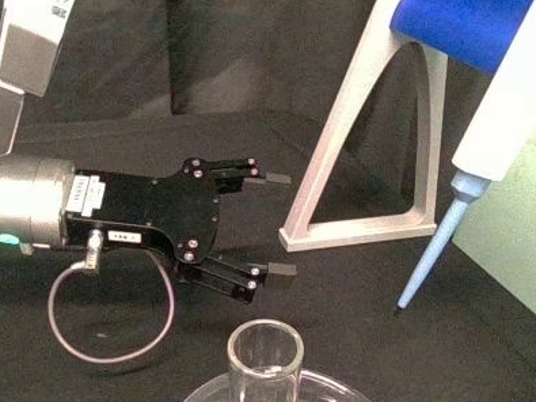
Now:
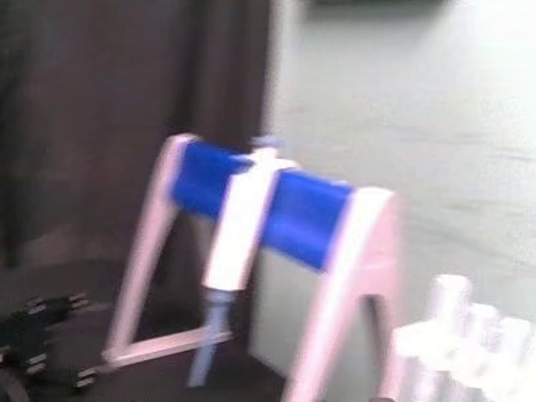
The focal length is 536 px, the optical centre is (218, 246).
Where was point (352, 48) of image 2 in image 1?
out of view
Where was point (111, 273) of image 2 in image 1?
[293, 130]
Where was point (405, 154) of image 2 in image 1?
out of view
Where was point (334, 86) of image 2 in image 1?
out of view
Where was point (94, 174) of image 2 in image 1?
[284, 1]
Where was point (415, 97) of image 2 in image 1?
out of view
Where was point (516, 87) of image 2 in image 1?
out of view
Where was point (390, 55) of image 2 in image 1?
out of view
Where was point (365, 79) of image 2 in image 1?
out of view
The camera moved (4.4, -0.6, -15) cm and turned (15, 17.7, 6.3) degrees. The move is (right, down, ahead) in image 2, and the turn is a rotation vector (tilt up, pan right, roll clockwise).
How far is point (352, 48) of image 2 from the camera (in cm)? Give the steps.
Same point in image 1: out of view, so can't triangulate
Depth ≈ 87.0 cm
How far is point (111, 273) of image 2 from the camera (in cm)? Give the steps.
Same point in image 1: (293, 130)
Lens distortion: small
Without the rotation = (293, 130) rotated by (-15, -17.7, -6.3) degrees = (120, 274)
Disparity in x = 120 - 111 = 9 px, too small to triangulate
Depth ≈ 91.4 cm
